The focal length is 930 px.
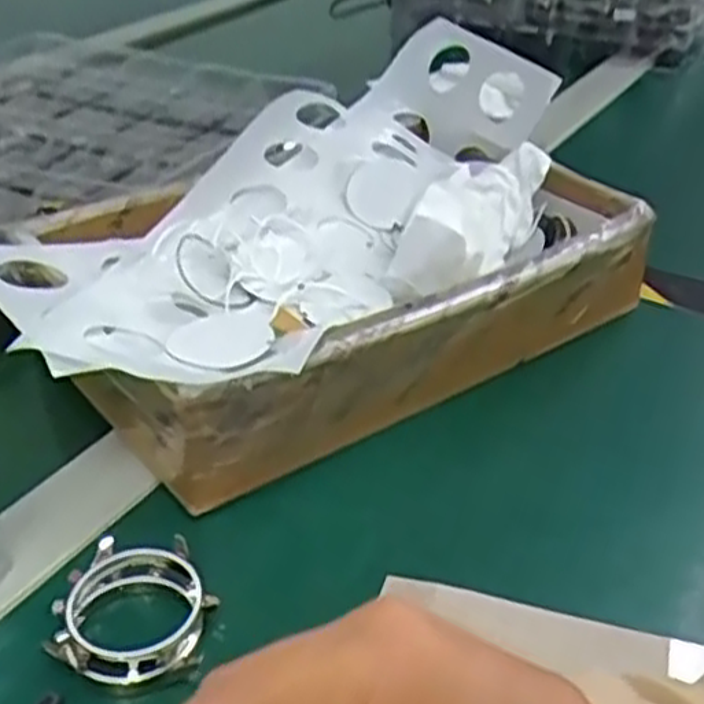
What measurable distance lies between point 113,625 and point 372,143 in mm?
326

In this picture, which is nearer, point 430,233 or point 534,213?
point 430,233

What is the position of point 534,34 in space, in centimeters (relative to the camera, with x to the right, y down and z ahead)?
(18.9, -32.7, 97.0)

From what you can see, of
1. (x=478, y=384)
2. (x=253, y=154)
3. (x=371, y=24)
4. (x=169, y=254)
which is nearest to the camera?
(x=169, y=254)

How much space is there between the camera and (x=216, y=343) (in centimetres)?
36.4

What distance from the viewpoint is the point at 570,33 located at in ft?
3.132

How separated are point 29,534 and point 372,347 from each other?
149 millimetres

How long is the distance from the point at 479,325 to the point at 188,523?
15.0 cm

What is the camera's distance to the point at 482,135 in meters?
0.556

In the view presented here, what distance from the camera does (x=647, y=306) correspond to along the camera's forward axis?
51.0cm

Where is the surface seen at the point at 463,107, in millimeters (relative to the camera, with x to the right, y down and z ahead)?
(67, -146, 560)

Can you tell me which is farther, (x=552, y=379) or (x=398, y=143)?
(x=398, y=143)

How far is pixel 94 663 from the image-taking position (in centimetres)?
29.8

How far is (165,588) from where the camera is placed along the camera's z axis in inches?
12.97

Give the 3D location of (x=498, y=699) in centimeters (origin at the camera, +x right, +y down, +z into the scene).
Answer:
(3.1, 7.3, 19.0)

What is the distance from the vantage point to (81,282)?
1.317 feet

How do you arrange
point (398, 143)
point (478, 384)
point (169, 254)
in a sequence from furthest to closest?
1. point (398, 143)
2. point (478, 384)
3. point (169, 254)

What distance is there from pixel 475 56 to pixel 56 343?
32.7 centimetres

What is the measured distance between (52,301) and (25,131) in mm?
376

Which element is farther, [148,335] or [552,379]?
[552,379]

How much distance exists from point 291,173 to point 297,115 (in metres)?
0.060

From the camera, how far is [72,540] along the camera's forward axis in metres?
0.364

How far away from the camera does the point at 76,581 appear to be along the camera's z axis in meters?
0.324
